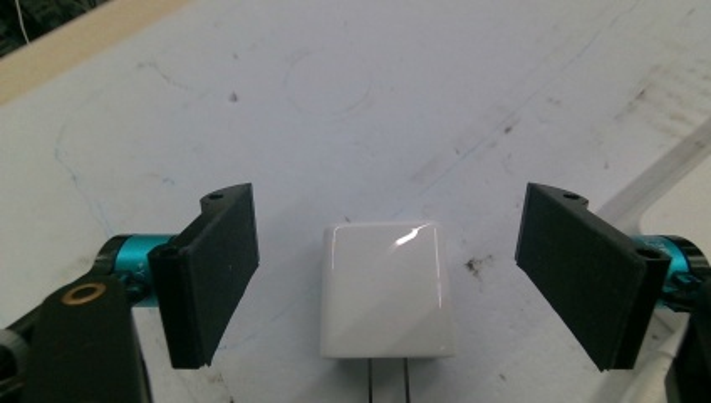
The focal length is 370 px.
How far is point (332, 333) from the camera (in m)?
0.12
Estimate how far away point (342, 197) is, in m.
0.18
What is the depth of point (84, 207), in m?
0.18
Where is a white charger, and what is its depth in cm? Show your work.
Pixel: (386, 291)
Endpoints: (322, 311), (450, 311)
Span in pixels = 450 - 322 = 128 px
Actual span ~ 4.4 cm
Depth = focal length * actual span / span in pixels = 370 * 4.4 / 128 = 12.7 cm
